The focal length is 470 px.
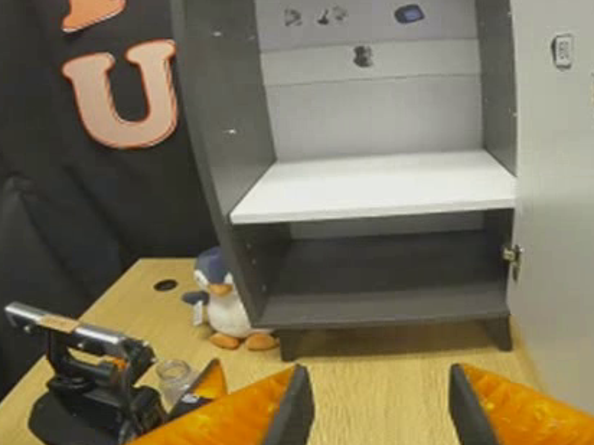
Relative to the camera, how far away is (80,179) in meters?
1.152

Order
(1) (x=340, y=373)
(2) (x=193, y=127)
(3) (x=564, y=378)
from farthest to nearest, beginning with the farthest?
(1) (x=340, y=373), (2) (x=193, y=127), (3) (x=564, y=378)

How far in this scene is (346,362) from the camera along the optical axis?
0.752 m

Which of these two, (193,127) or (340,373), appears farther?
(340,373)

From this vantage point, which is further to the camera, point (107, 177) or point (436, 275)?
point (107, 177)

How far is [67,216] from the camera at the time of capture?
46.36 inches

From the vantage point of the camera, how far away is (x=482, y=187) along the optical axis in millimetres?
612

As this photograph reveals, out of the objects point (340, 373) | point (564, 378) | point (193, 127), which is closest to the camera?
point (564, 378)

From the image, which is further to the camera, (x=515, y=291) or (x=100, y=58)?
(x=100, y=58)

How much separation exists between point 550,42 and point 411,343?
60.6 cm

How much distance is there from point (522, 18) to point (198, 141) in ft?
1.370

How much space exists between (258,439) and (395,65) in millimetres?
796

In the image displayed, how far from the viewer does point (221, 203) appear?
2.059 feet

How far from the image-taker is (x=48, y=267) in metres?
1.174

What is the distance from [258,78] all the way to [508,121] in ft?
1.459

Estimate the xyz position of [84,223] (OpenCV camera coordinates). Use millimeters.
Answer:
(-603, 12, 1198)

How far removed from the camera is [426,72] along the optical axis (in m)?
0.771

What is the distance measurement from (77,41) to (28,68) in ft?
0.572

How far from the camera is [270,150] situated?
0.865 m

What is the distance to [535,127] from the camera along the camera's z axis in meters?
0.415

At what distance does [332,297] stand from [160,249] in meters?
0.645

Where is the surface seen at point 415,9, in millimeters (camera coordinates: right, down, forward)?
(201, -434, 719)

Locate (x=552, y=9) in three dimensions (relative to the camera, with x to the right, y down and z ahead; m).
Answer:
(0.210, -0.206, 0.304)
